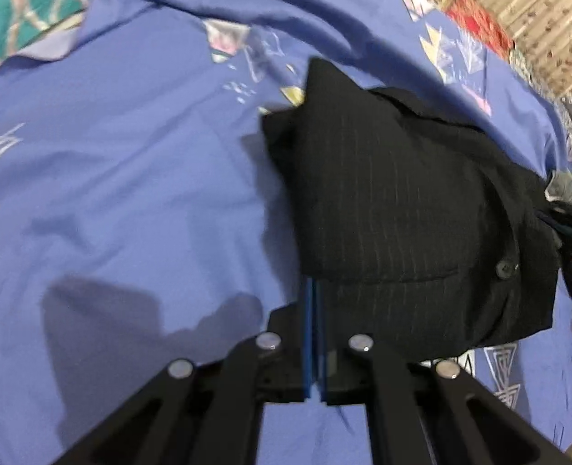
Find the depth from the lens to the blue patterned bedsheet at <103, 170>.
18.5 cm.

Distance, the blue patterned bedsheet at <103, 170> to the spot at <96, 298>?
10.1 cm.

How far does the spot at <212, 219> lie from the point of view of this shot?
20.1 cm.

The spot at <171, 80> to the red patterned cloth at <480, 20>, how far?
73.7 cm.

